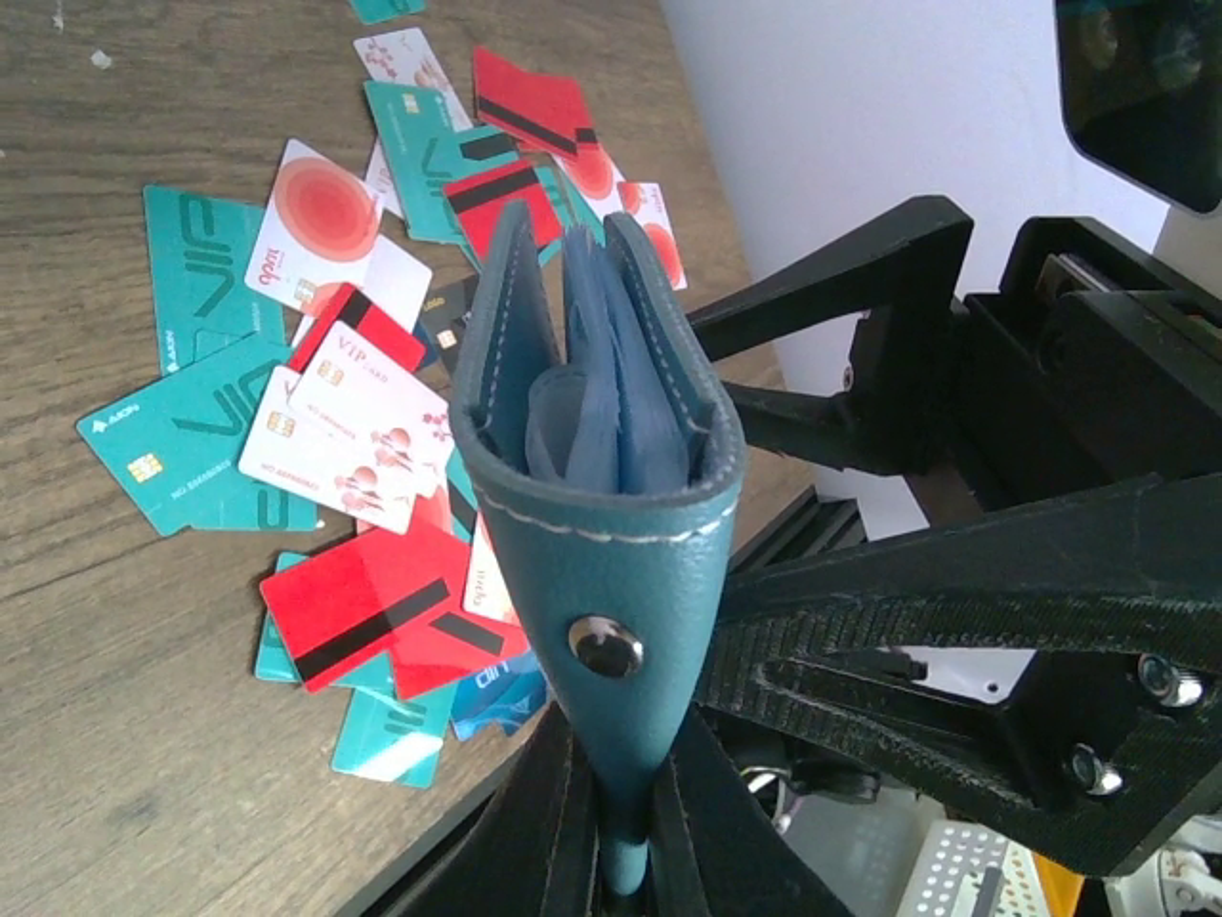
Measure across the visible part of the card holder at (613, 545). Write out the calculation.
Physical size ~ 2.2 cm
Edge pixels: (502, 572), (739, 491)
Apparent size = sqrt((739 - 502)**2 + (572 - 491)**2) = 250 px
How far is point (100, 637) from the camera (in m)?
0.28
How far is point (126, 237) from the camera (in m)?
0.30
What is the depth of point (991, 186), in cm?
60.4
